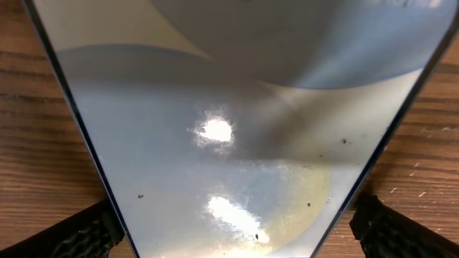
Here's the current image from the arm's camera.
Operator: Shift needed to aim at the phone, excluding any forward motion in centimeters? A rough figure will do.
Robot: right: 0 and up: 5
